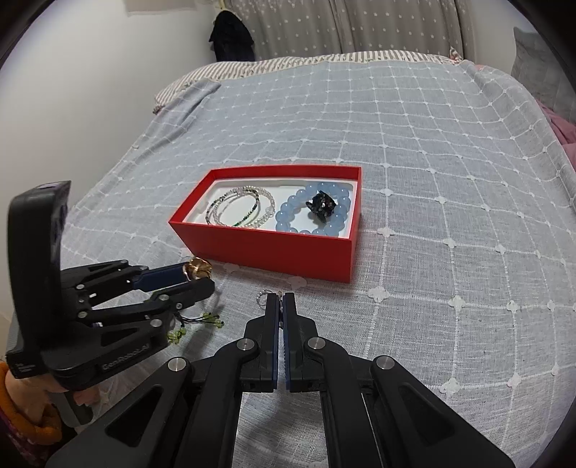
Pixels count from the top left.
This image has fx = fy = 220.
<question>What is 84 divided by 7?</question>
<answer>It's 12.</answer>
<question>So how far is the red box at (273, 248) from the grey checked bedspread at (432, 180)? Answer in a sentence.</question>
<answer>Measured in 3D, the distance from the red box at (273, 248) to the grey checked bedspread at (432, 180) is 26.2 centimetres.</answer>
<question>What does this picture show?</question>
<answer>It shows an open red box of bracelets and other jewellery on a bed with a grey checked cover, with black gripper parts in the foreground.</answer>
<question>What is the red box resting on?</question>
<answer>The red box is on the grey checked bedspread.</answer>
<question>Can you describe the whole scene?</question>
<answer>A bed with a grey checked bedspread fills most of the view, and an open red box holding bracelets sits on it. Black gripper fingers reach in from the bottom, and another black device held by a hand is on the left with small jewellery pieces near it. Behind the bed are a pale wall and grey curtains.</answer>
